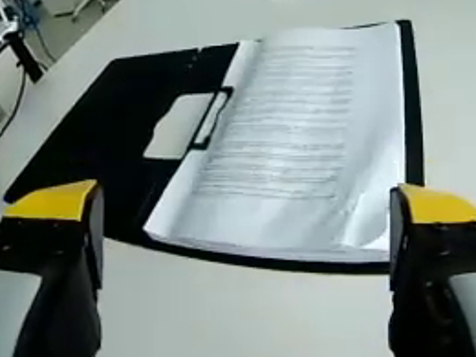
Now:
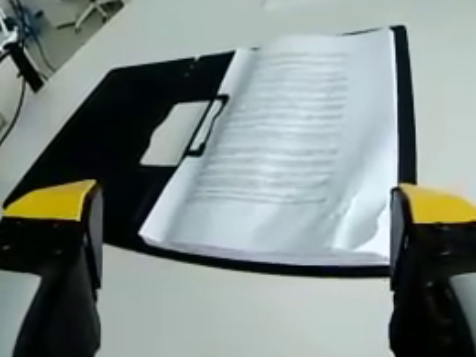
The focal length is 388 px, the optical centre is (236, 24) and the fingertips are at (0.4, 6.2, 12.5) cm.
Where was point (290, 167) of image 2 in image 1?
[298, 162]
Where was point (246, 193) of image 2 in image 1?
[252, 187]
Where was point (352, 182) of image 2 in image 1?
[359, 178]
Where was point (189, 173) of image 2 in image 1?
[194, 166]
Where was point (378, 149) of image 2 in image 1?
[385, 145]
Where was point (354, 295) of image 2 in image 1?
[362, 292]
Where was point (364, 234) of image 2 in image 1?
[373, 231]
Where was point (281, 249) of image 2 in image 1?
[289, 245]
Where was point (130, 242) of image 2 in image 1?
[135, 237]
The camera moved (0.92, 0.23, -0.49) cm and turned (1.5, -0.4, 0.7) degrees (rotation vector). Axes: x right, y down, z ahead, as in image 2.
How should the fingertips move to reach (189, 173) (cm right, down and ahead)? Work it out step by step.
Match in image 1: (194, 166)
Lens distortion: small
With the camera's turn undone = (194, 166) rotated by (-1.5, 0.4, -0.7) degrees = (198, 178)
Shift in x = 198 − 189 = 9 px, too small to triangulate
Depth ≈ 36.1 cm
Right of the camera ≈ -4.7 cm
Down from the camera ≈ 14.6 cm
Offset = (right, down, depth) − fingertips = (-4.7, 14.6, 36.1) − (0.4, 6.2, 12.5) = (-5.1, 8.4, 23.6) cm
Between the fingers? no
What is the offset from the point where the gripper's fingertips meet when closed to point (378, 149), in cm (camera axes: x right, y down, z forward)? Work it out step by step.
Match in image 1: (385, 145)
Lens distortion: too large to triangulate
Depth ≈ 29.9 cm
Right of the camera ≈ 11.9 cm
Down from the camera ≈ 10.5 cm
Offset = (right, down, depth) − fingertips = (11.9, 10.5, 29.9) − (0.4, 6.2, 12.5) = (11.5, 4.3, 17.4) cm
Between the fingers? no
